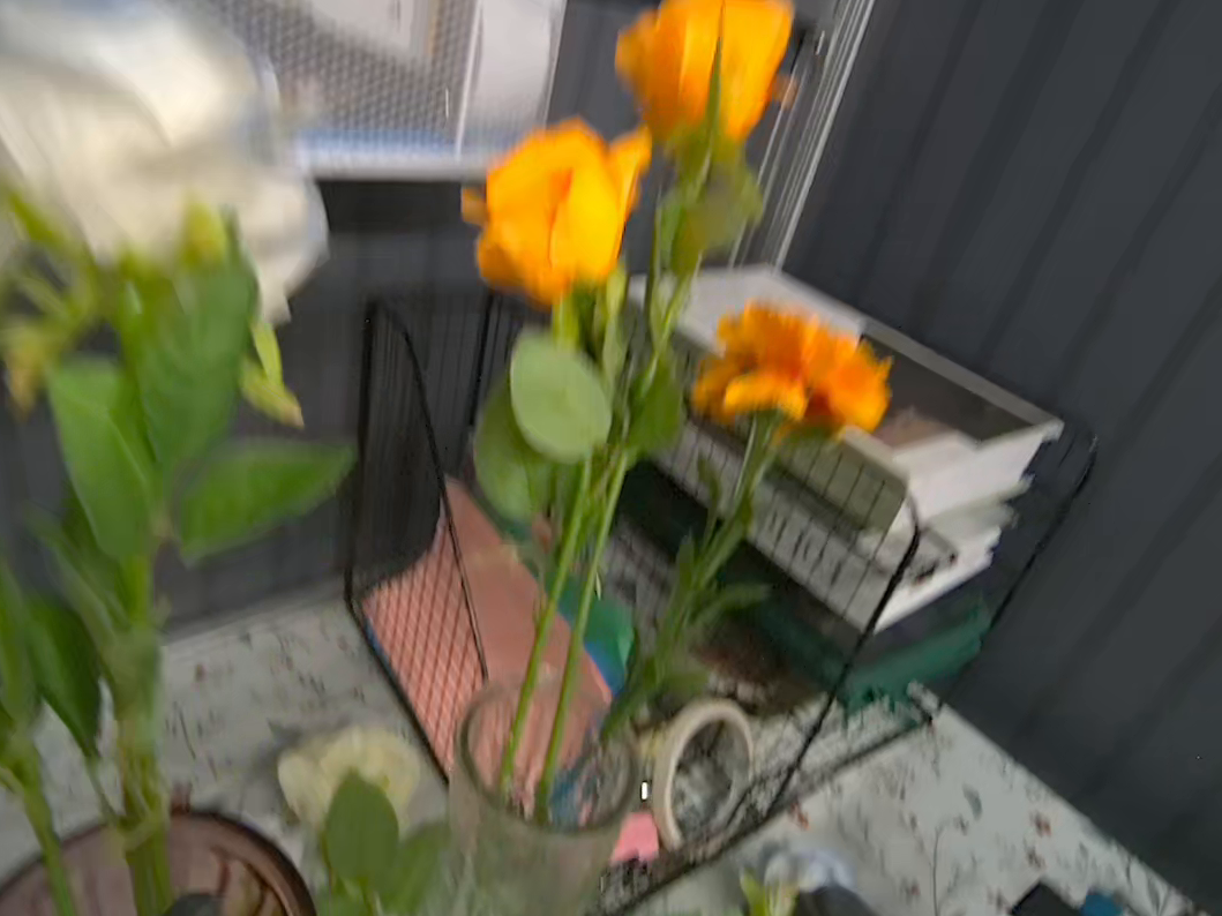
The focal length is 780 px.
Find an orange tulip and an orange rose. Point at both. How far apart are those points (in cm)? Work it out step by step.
Orange tulip: pixel (731, 10), depth ≈ 31.3 cm
Orange rose: pixel (785, 366), depth ≈ 29.4 cm
Difference in the image plane ≈ 13.8 cm
Depth difference = 31.3 − 29.4 = 1.9 cm
Straight-line distance = √(difference in the image plane² + depth difference²) = √(13.8² + 1.9²) = 13.9 cm
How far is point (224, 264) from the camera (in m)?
0.189
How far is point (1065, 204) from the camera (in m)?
0.547
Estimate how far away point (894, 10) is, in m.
0.612
